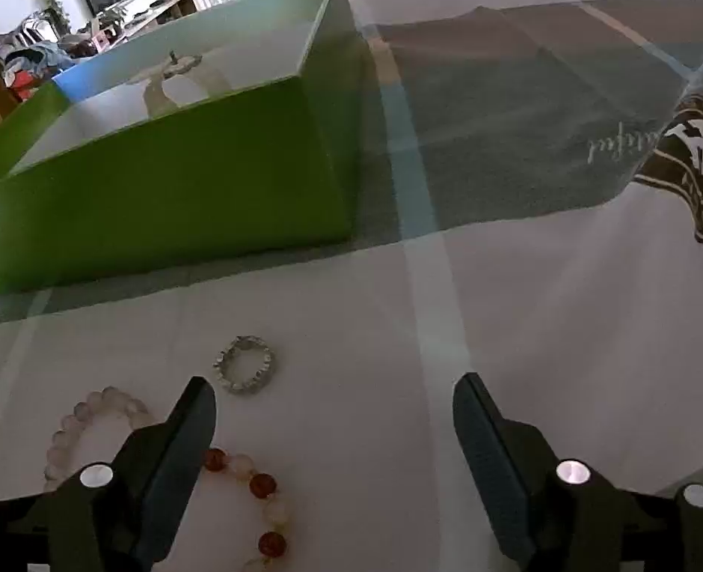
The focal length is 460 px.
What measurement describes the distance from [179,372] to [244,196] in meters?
0.072

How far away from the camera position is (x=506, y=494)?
0.073 metres

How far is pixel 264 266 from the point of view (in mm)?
193

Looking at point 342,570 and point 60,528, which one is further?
point 342,570

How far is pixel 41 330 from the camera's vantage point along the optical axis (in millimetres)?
204

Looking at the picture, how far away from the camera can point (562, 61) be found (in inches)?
10.17

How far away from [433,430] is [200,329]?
3.97 inches

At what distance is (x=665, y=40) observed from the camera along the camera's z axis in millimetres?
263

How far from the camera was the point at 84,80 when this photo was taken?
1.076 ft

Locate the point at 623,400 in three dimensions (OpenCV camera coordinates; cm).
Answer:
(8.1, 3.5, 11.7)

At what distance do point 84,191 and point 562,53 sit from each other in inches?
11.97

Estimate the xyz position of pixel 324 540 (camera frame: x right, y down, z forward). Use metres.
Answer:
(-0.007, 0.071, 0.114)

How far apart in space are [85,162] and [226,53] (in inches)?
7.43

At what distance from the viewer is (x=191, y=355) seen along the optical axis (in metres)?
0.170

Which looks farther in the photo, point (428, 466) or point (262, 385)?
point (262, 385)

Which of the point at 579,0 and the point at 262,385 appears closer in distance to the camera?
the point at 262,385

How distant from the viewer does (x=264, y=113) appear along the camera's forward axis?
0.144 metres
